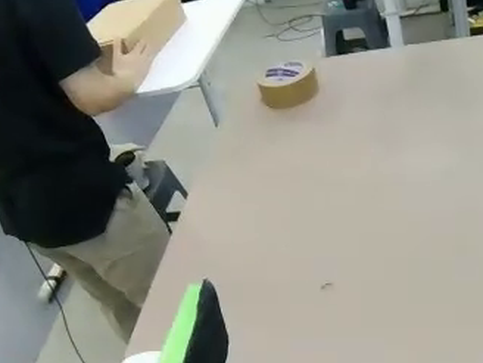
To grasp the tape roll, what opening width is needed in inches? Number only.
4.0
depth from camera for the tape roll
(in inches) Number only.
36.7
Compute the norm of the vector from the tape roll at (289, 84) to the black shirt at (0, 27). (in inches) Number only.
19.8
